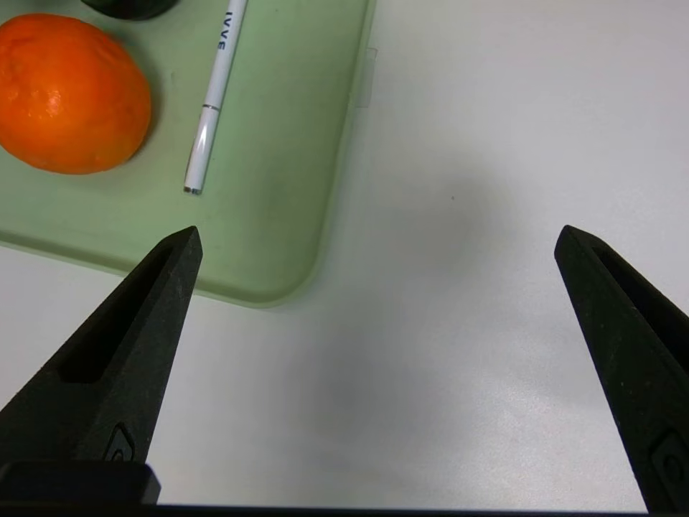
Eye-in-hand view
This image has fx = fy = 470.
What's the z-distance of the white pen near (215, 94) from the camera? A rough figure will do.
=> 25 centimeters, roughly.
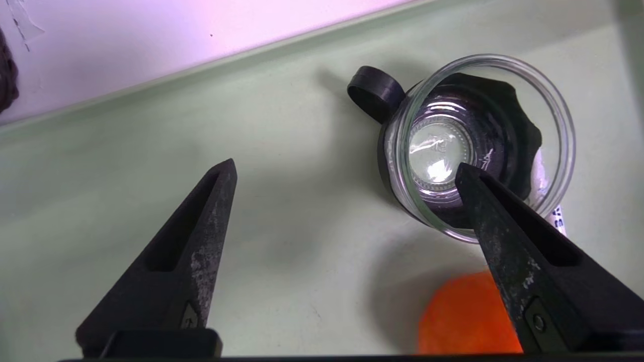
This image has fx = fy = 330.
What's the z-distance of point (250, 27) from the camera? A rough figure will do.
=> 17 centimeters, roughly.
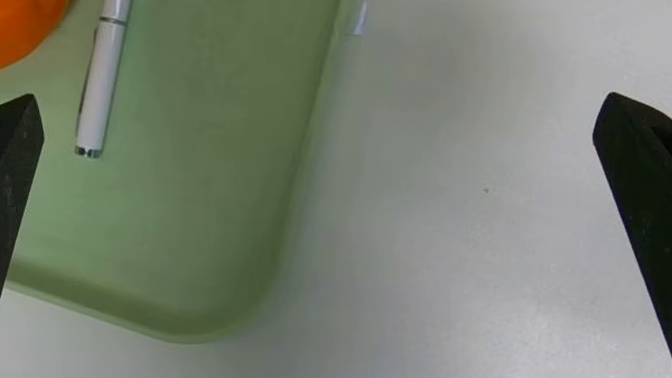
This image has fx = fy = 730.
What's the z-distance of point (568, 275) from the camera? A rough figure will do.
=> 24 centimeters, roughly.
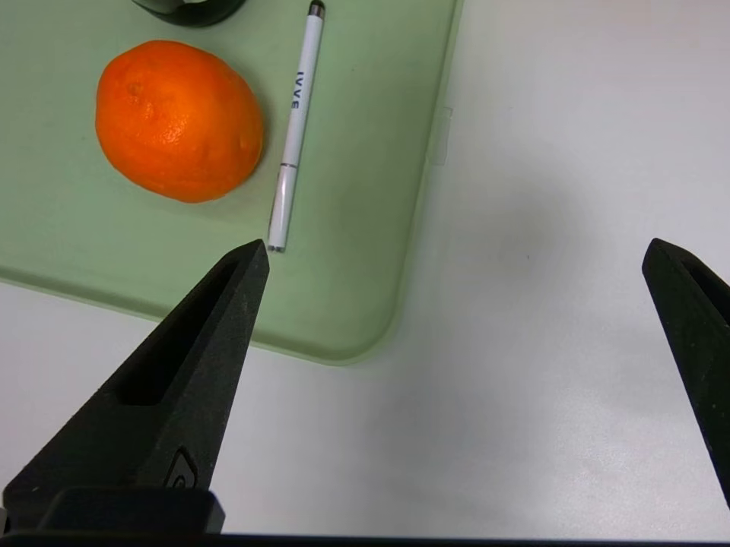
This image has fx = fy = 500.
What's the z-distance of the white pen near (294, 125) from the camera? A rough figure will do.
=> 27 centimeters, roughly.
